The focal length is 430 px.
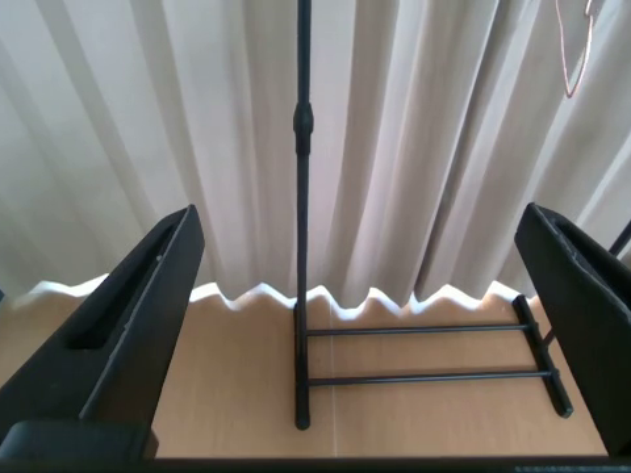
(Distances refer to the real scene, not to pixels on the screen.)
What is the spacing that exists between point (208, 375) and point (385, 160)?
812mm

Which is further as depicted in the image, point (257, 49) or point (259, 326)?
point (259, 326)

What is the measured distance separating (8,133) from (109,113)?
0.253m

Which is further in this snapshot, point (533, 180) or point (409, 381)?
point (409, 381)

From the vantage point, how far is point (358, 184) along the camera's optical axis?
1083mm

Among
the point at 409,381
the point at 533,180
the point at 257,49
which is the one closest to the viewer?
the point at 257,49

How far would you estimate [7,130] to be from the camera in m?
1.006

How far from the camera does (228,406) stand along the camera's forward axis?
1227mm

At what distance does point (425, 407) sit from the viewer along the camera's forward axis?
122.0cm

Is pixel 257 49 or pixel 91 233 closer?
pixel 257 49

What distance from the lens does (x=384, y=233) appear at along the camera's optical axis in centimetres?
126.5

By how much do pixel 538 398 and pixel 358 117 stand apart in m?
0.974

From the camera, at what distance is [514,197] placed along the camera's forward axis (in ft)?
3.654

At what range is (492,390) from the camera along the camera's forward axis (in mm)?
1255

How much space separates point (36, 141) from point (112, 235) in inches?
13.59

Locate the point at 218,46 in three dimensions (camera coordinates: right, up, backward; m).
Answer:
(-0.191, 0.377, -0.859)

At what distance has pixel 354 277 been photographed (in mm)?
1339

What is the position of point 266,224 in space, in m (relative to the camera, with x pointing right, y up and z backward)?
(-0.141, 0.037, -1.253)

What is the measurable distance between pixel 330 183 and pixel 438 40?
42.7 cm

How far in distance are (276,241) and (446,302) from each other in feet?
2.089

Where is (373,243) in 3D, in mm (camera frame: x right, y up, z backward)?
(175, -20, -1278)

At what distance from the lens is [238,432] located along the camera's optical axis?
1.177 metres

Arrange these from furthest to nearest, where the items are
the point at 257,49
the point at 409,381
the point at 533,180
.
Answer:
the point at 409,381 → the point at 533,180 → the point at 257,49
